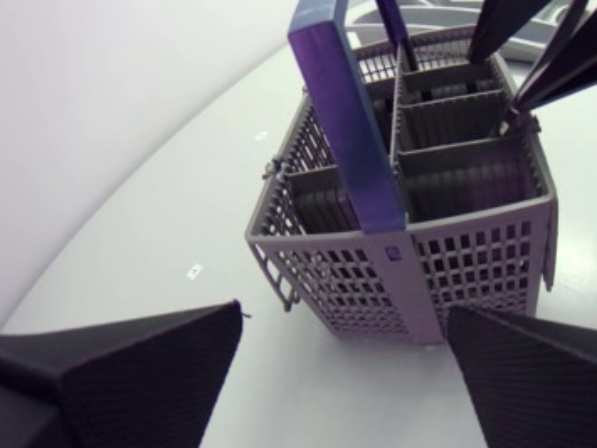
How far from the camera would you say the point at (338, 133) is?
Somewhere near 13.1 cm.

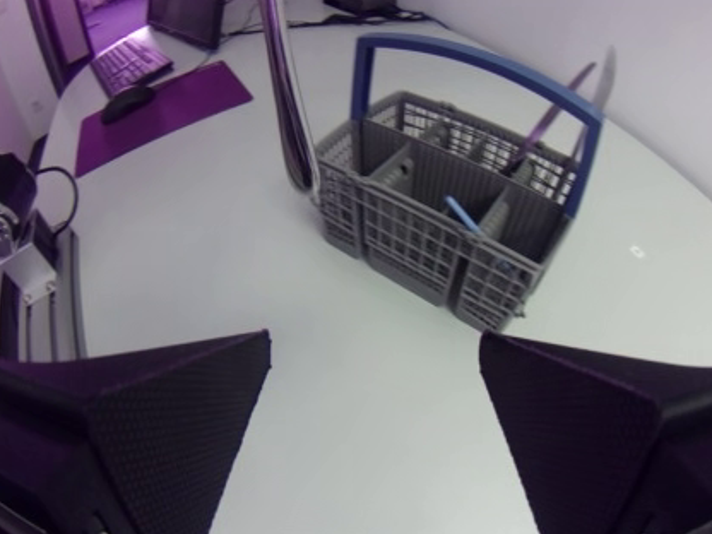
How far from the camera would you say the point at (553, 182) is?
Somewhere near 34.4 cm.

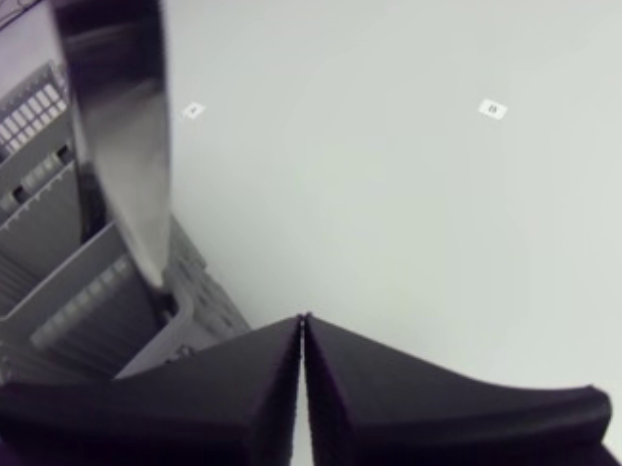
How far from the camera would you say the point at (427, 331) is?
Somewhere near 21.2 cm.

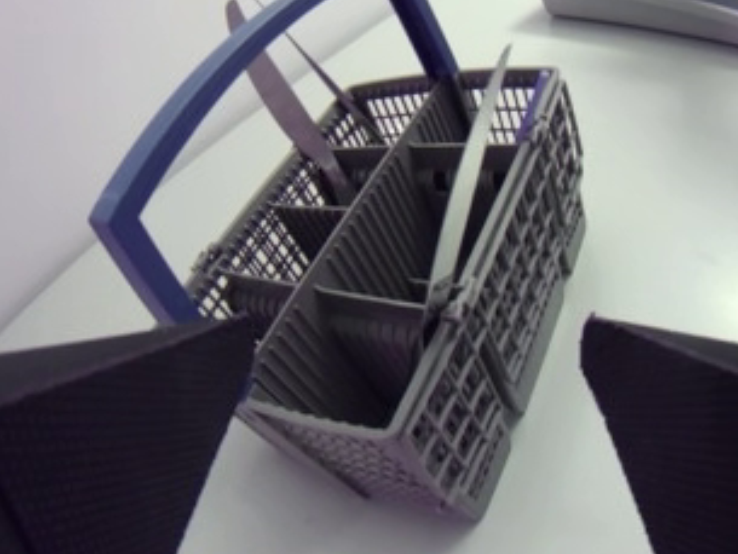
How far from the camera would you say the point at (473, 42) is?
Somewhere near 59.2 cm.

